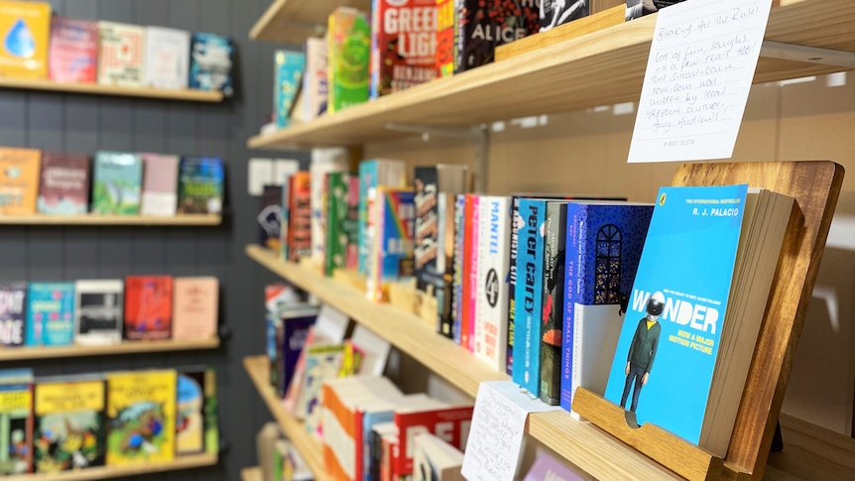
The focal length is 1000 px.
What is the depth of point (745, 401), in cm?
80.6
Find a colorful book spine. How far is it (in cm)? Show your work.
Location: (553, 300)
Endpoints: (549, 404), (555, 201)
Span in pixels = √((555 - 549)² + (404 - 201)²) = 203 px
Physical span ≈ 19.4 cm
Distance = focal length × physical span / span in pixels = 1000 × 19.4 / 203 = 95.6 cm
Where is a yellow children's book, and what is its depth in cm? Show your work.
Location: (141, 417)
Endpoints: (137, 461), (145, 371)
Span in pixels = √((145 - 137)² + (461 - 371)²) = 90 px
Physical span ≈ 23.0 cm
Distance = focal length × physical span / span in pixels = 1000 × 23.0 / 90 = 255.6 cm
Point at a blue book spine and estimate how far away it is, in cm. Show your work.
Location: (530, 296)
Endpoints: (528, 389), (532, 200)
Span in pixels = √((532 - 528)² + (389 - 200)²) = 189 px
Physical span ≈ 18.9 cm
Distance = focal length × physical span / span in pixels = 1000 × 18.9 / 189 = 100.0 cm
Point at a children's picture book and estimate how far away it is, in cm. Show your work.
Location: (678, 307)
Endpoints: (653, 422), (704, 186)
Span in pixels = √((704 - 653)² + (422 - 186)²) = 241 px
Physical span ≈ 20.2 cm
Distance = focal length × physical span / span in pixels = 1000 × 20.2 / 241 = 83.8 cm
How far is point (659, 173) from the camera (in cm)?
113.2
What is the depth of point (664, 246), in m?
0.856
